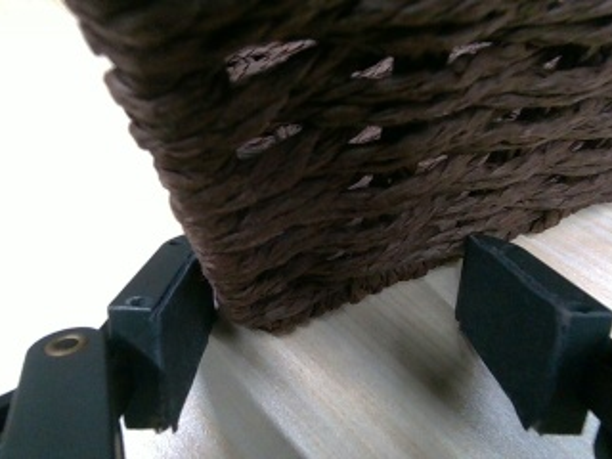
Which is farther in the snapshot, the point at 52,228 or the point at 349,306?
the point at 52,228

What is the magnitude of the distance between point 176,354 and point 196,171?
3.4cm

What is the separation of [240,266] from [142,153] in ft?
0.256

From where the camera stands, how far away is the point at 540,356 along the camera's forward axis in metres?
0.067

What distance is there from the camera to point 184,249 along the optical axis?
8.1cm

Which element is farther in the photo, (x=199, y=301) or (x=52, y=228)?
(x=52, y=228)

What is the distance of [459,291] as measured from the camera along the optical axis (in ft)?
0.294

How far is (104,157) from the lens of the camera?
12.8 cm

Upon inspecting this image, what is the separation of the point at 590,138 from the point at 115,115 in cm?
13.2

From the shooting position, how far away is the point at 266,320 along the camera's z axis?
3.57 inches

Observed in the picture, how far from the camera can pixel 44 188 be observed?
12.1 centimetres

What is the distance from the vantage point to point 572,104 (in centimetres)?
7.2

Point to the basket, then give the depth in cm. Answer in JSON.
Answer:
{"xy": [389, 144], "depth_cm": 6.3}

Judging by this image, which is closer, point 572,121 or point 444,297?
point 572,121

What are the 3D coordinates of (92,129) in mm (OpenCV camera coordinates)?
(-70, -33, 134)

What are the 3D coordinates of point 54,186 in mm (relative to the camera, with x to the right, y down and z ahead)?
(-75, -13, 122)

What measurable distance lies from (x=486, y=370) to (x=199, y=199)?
2.66 inches

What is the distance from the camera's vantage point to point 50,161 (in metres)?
0.127
